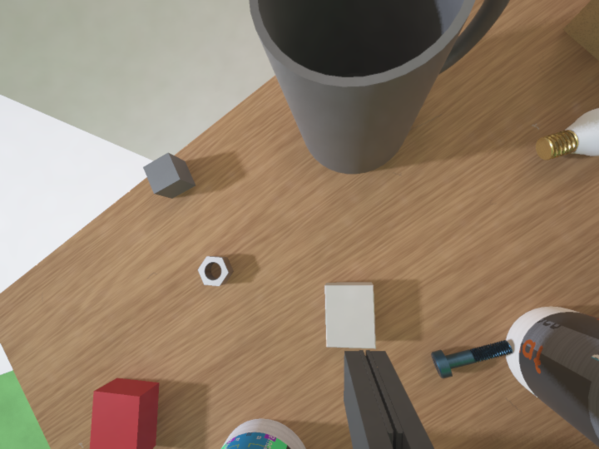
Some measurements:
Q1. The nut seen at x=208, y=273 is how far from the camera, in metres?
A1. Estimated at 0.211 metres.

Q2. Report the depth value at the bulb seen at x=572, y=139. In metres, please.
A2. Depth: 0.166 metres.

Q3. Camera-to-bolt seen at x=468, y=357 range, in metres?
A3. I'd say 0.174 metres.

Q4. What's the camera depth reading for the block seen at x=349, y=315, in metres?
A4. Close to 0.183 metres.

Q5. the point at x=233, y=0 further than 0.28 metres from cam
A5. yep

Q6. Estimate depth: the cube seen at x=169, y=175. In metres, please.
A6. It's roughly 0.203 metres from the lens.

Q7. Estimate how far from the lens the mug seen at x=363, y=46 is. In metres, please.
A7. 0.177 metres.

